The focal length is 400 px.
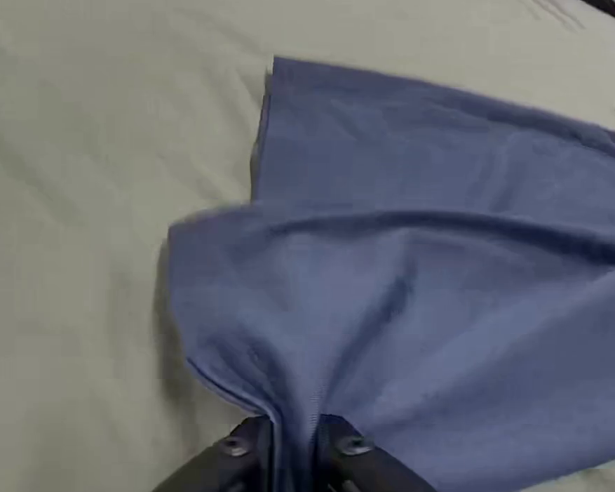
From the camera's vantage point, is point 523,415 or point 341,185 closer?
point 523,415

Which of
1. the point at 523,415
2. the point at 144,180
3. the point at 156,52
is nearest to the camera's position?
the point at 523,415

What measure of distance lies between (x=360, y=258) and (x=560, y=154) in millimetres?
221

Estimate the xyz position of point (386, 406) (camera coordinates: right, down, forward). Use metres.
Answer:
(0.033, 0.066, 0.155)

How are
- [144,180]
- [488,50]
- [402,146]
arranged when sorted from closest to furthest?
[144,180] < [402,146] < [488,50]

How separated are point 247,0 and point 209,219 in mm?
341

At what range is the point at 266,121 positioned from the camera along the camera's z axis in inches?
10.19

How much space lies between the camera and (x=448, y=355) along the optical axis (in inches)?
6.75

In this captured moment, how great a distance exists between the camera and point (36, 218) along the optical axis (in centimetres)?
19.3

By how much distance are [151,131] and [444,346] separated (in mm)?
218

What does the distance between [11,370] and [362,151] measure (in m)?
0.231

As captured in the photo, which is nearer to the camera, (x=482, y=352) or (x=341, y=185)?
(x=482, y=352)

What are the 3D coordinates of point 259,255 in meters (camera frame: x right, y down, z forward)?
(-0.022, 0.005, 0.182)

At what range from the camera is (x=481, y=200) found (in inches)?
9.13

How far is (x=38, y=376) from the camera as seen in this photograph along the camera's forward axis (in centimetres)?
14.8

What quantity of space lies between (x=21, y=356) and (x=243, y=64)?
0.882 feet

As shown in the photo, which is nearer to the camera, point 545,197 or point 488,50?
point 545,197

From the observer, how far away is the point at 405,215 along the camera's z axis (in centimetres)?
20.9

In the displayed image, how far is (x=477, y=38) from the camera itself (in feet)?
1.432

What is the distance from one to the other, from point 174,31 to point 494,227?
1.066 ft

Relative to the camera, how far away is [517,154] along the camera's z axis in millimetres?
269

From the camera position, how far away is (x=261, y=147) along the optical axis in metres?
0.242

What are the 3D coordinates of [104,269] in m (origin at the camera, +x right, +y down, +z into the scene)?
(-0.101, 0.012, 0.183)
